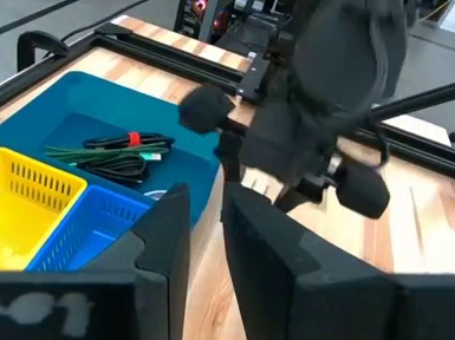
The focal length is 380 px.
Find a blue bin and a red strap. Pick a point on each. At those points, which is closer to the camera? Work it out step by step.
Blue bin: at (86, 108), depth ~ 58.6 cm
Red strap: at (134, 136), depth ~ 52.8 cm
Compare the depths: 52.8 < 58.6
Answer: red strap
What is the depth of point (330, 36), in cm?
22.9
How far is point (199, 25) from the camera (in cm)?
284.8
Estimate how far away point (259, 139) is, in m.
0.28
